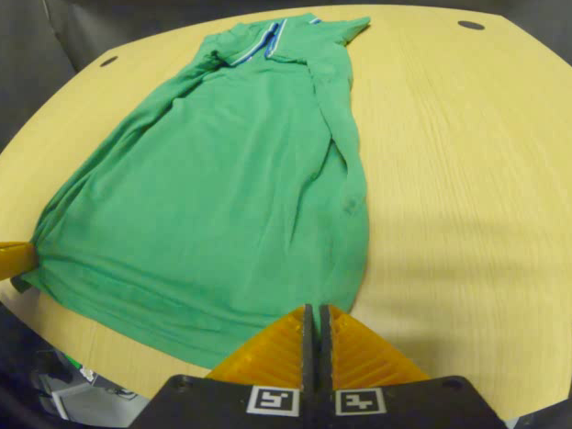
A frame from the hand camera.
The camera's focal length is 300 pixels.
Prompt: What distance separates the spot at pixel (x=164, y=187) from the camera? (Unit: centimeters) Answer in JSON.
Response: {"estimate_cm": 24.3}

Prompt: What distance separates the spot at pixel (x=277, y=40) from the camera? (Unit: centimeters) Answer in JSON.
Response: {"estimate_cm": 35.5}

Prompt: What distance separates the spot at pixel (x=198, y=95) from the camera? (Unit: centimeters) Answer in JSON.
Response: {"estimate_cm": 31.9}

